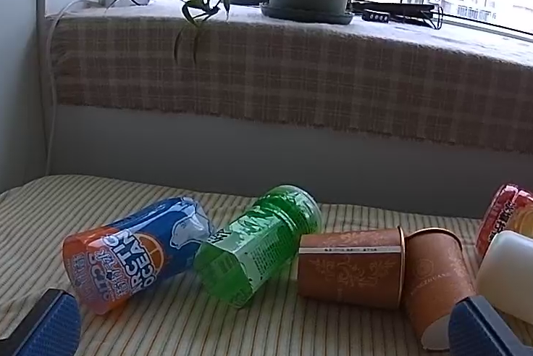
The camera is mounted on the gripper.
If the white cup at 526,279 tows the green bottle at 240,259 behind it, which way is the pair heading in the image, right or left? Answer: right
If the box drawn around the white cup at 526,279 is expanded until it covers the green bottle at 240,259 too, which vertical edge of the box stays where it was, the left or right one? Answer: right
